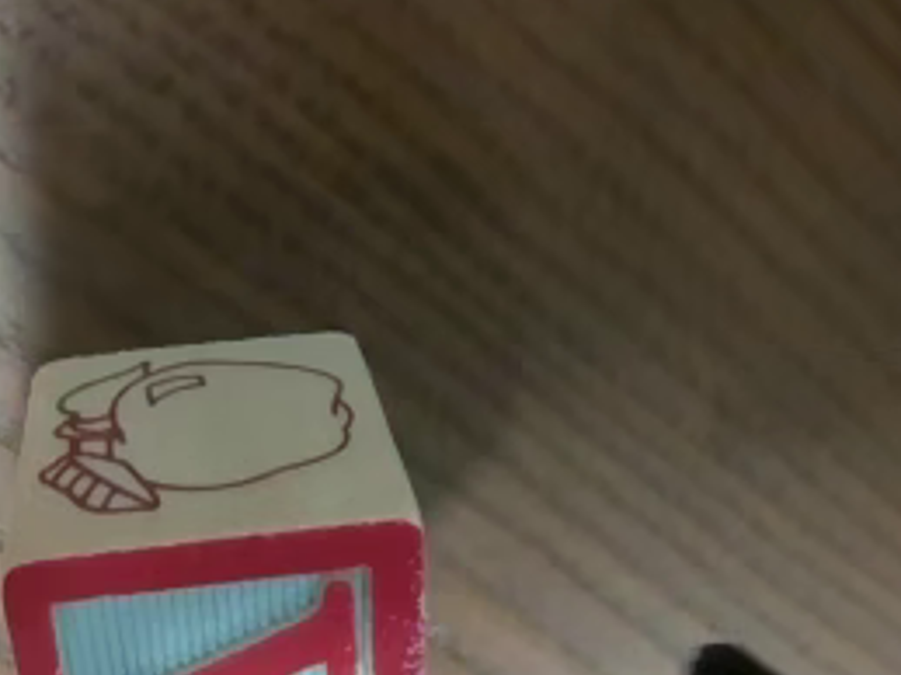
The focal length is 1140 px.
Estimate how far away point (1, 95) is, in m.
0.093
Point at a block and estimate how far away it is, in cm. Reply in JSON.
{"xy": [210, 516], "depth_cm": 8.1}
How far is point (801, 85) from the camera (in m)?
0.102
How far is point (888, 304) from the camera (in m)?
0.114
